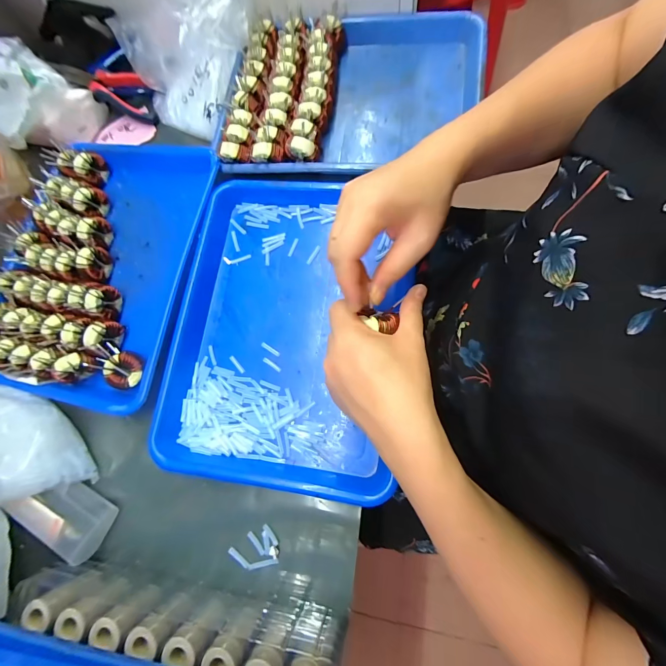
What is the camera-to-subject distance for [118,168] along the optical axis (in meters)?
0.441

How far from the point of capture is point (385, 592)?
0.918m

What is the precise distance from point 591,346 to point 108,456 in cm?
45.6

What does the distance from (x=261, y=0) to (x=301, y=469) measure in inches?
23.27

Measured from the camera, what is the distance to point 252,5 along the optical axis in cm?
42.4

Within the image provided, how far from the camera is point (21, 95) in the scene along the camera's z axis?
389 mm

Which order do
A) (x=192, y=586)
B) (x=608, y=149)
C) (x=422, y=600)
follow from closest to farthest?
1. (x=608, y=149)
2. (x=192, y=586)
3. (x=422, y=600)

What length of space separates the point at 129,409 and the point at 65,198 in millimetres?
285

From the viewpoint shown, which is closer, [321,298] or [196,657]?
[196,657]

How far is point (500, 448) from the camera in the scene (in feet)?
0.780

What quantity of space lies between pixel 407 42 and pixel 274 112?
219 mm

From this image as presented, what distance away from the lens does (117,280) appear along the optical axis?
1.327ft

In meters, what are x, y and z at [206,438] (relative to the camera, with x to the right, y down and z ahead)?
(-0.131, 0.109, 0.328)

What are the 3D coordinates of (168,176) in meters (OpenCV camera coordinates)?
(-0.218, -0.207, 0.419)

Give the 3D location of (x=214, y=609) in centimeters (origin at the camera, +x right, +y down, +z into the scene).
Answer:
(-10.2, 23.6, 27.2)

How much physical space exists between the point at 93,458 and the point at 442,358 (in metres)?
0.406

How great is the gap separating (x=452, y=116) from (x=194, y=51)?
0.330 metres

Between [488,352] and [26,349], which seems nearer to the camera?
[488,352]

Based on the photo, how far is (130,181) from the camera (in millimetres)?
437

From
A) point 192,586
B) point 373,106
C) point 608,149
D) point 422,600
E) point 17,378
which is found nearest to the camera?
point 608,149

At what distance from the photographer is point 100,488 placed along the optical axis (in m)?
0.341

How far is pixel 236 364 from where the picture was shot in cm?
35.4

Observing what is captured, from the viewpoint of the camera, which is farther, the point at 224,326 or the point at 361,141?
the point at 361,141
